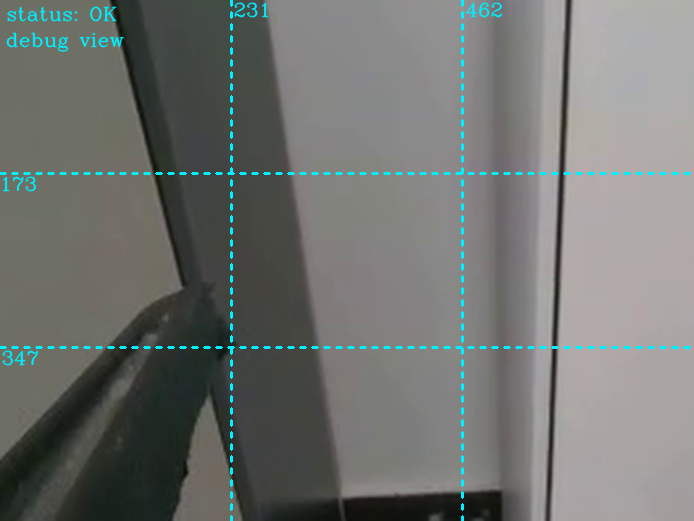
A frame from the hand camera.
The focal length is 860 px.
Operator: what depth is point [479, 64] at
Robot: Roughly 624 millimeters
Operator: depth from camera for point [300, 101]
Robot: Roughly 651 millimeters
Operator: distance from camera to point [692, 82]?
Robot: Roughly 358 millimeters
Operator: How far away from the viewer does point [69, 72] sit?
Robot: Roughly 375 millimeters
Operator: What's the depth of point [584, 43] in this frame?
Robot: Roughly 355 millimeters
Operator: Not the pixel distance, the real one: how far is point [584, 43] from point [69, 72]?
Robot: Roughly 210 millimeters
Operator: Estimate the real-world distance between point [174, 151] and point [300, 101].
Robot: Roughly 273 millimeters
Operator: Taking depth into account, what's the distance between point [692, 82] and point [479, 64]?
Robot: Roughly 278 millimeters
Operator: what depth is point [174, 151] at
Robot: Roughly 391 millimeters
